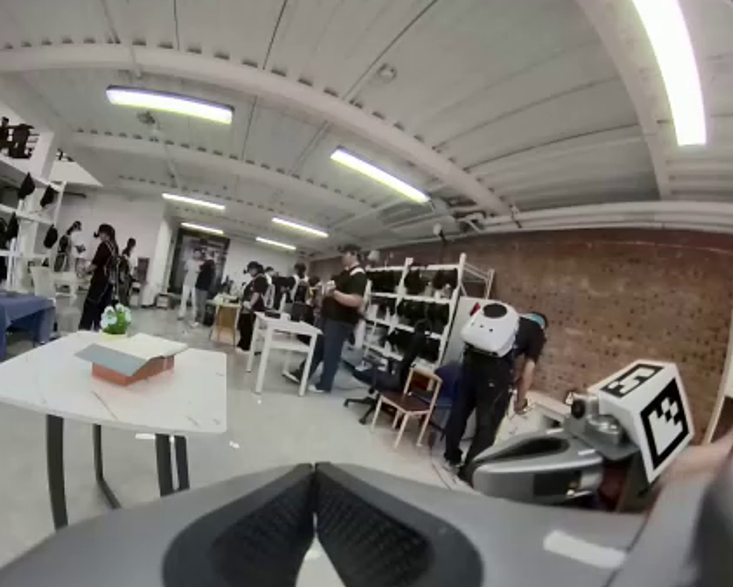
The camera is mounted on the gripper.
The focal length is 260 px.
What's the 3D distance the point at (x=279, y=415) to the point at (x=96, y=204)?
Estimated: 19.4 feet.
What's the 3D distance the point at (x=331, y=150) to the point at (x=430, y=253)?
Estimated: 7.5 feet.
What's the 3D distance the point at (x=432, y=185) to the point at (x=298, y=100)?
Estimated: 6.4 feet.
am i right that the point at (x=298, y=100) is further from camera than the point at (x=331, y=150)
no
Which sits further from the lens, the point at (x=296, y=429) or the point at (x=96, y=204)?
the point at (x=96, y=204)
